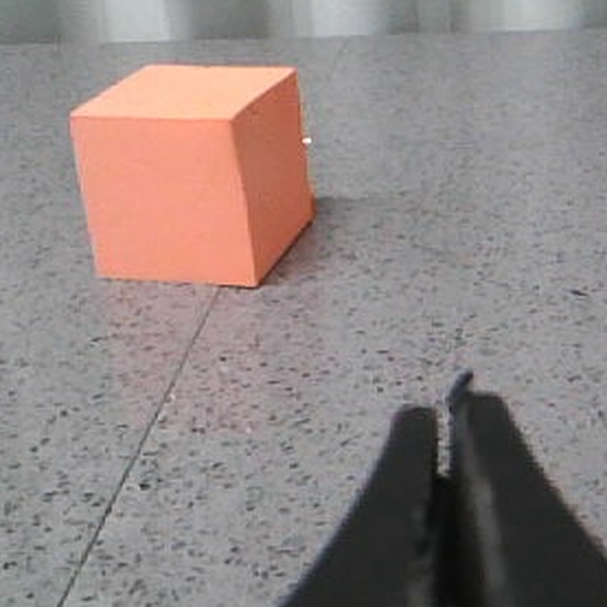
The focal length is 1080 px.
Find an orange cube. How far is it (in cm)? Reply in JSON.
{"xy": [191, 156], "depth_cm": 36.2}
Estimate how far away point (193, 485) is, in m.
0.274
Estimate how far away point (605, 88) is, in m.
0.571
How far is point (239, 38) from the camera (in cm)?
72.7
